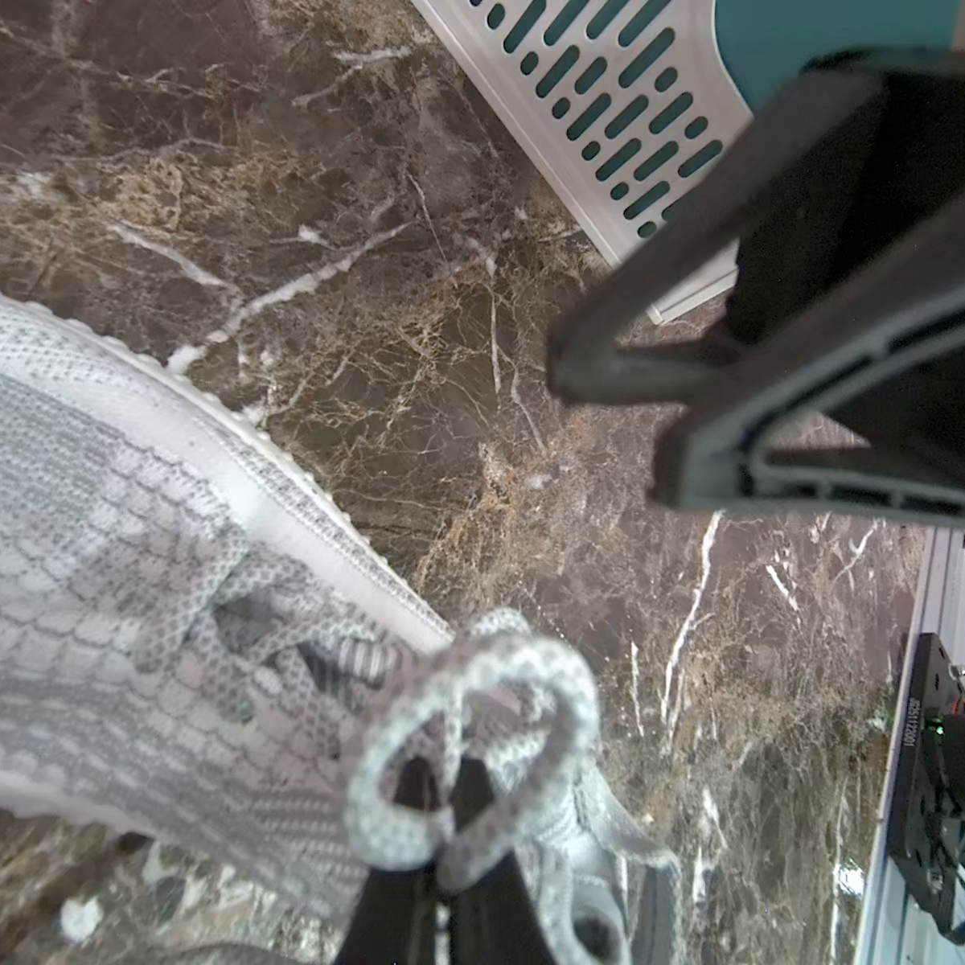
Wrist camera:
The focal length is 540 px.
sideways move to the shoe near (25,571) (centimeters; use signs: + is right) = -8.1
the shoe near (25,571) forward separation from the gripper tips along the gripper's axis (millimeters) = 24
